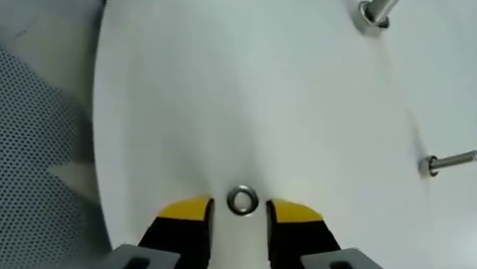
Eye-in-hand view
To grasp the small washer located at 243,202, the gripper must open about 1.9cm.
